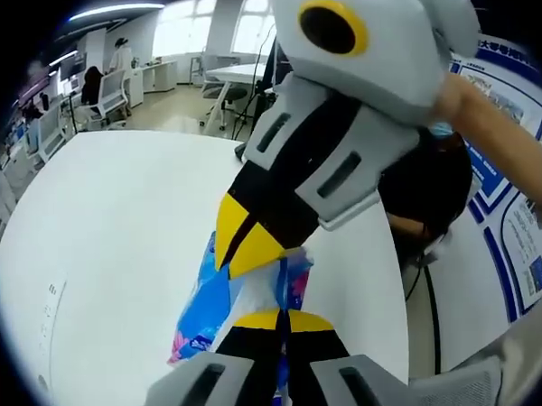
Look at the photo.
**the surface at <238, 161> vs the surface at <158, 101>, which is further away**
the surface at <158, 101>

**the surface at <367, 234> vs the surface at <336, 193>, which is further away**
the surface at <367, 234>

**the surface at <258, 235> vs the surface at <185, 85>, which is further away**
the surface at <185, 85>

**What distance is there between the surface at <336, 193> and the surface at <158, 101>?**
about 377.9 centimetres

